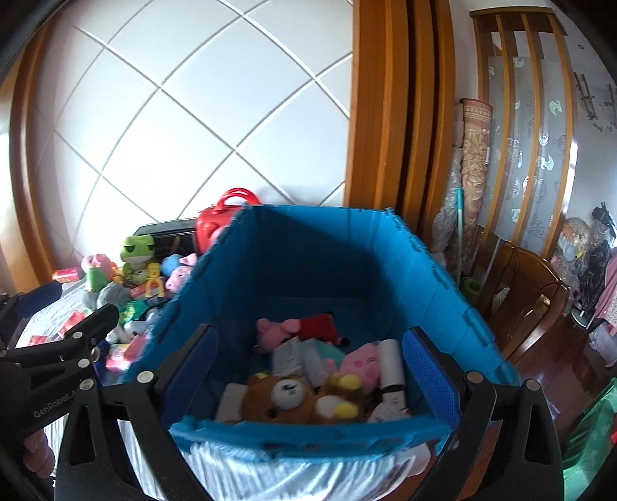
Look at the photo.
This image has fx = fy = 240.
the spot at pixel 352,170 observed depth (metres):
0.843
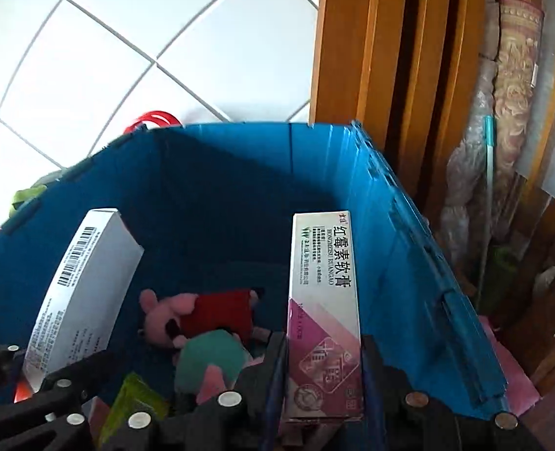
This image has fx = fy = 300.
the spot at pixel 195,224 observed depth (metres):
0.606
